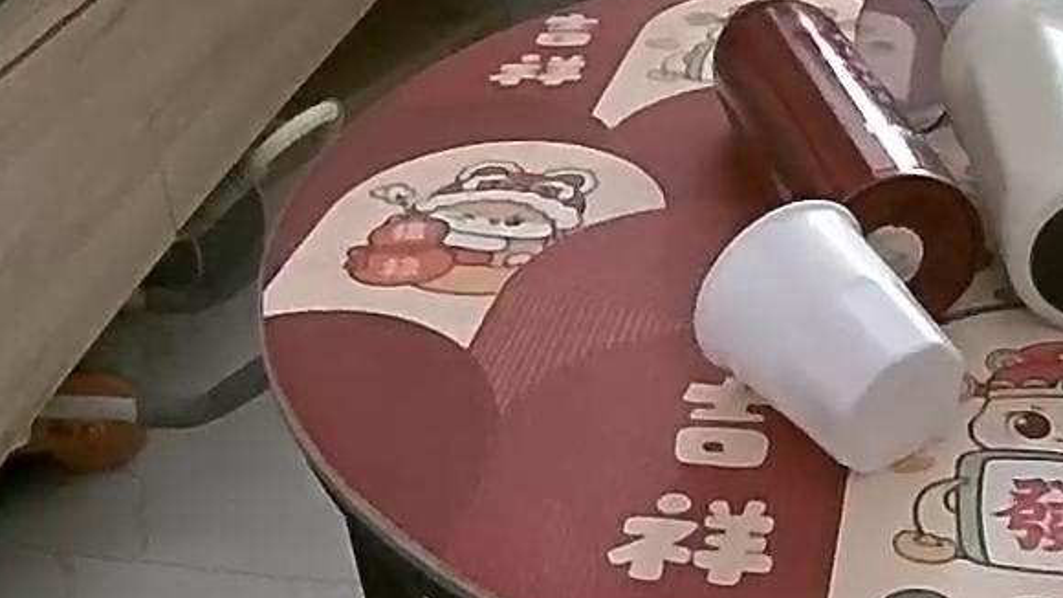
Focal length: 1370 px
(1) I'm curious how wide the small white cup at (805, 316) is. [inches]
Solution: 2.0 inches
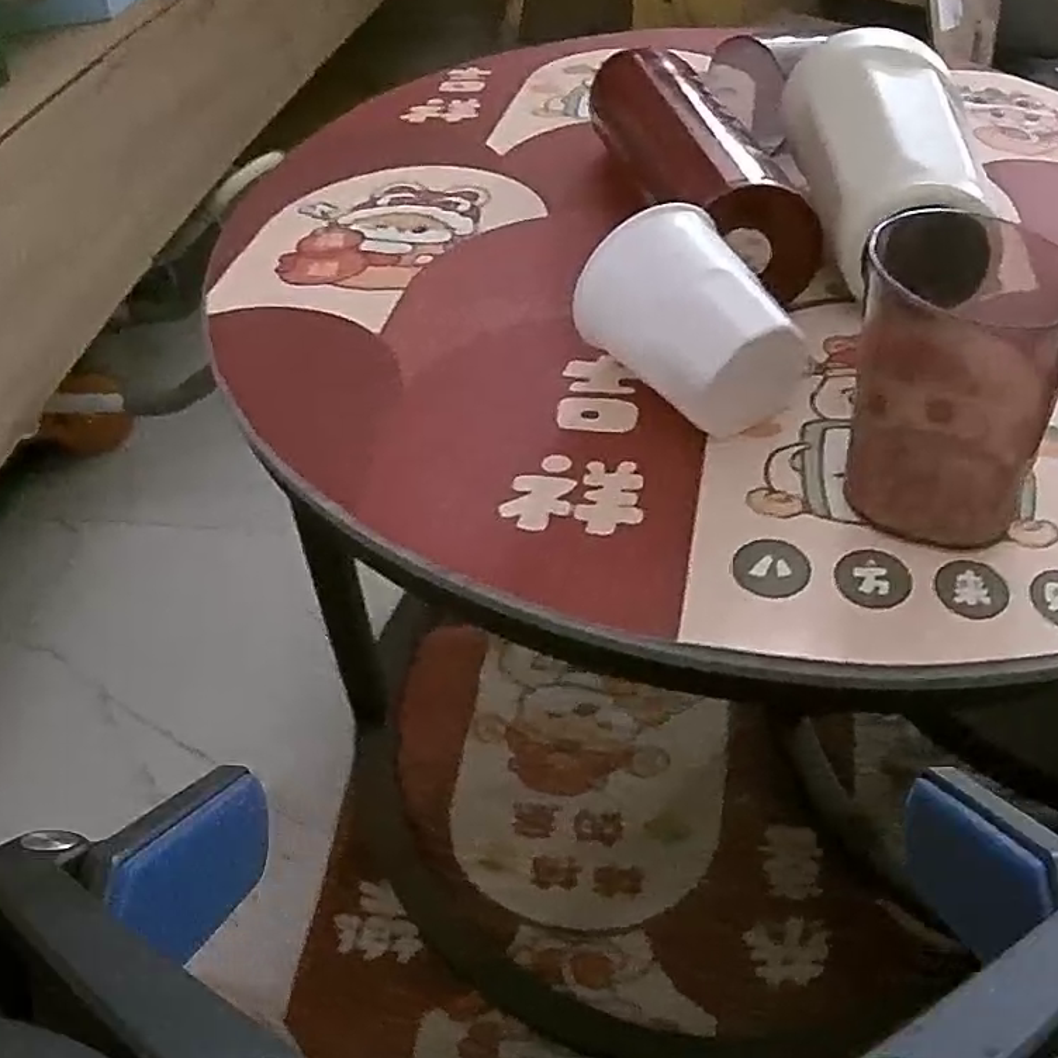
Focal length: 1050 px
(2) I'm curious how wide the white cup at (664, 297) is. [inches]
Solution: 2.1 inches
